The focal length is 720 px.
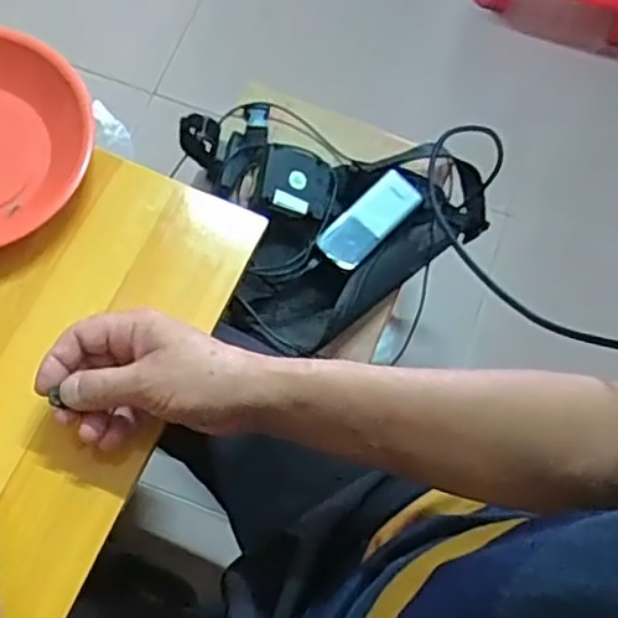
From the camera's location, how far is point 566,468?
42.1 centimetres

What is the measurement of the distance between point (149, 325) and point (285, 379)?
0.089 meters

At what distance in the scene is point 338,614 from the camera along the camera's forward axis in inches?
18.74

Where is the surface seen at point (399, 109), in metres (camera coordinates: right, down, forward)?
(0.181, -0.417, 1.642)

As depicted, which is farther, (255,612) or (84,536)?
(255,612)

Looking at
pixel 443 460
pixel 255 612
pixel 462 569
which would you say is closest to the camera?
pixel 462 569

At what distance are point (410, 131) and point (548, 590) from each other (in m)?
1.450

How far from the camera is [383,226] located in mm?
853

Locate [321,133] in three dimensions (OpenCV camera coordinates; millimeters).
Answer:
(9, -215, 942)

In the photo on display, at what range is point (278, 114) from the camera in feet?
3.089

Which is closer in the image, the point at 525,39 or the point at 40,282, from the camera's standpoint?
the point at 40,282

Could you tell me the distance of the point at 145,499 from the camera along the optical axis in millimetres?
944

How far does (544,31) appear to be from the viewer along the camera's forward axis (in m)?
1.496

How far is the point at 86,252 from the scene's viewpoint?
0.534 metres

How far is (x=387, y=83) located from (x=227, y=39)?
34.9cm

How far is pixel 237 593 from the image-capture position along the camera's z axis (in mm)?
520

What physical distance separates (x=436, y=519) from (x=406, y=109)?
49.61 inches

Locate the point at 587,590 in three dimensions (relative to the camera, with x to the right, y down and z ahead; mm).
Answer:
(115, 119, 310)

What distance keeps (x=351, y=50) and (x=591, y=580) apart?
141.0 cm

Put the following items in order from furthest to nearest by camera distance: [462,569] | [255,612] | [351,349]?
[351,349] > [255,612] > [462,569]

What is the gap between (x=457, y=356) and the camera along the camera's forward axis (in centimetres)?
114.5

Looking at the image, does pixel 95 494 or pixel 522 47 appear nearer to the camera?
pixel 95 494

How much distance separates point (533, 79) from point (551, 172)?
180 millimetres
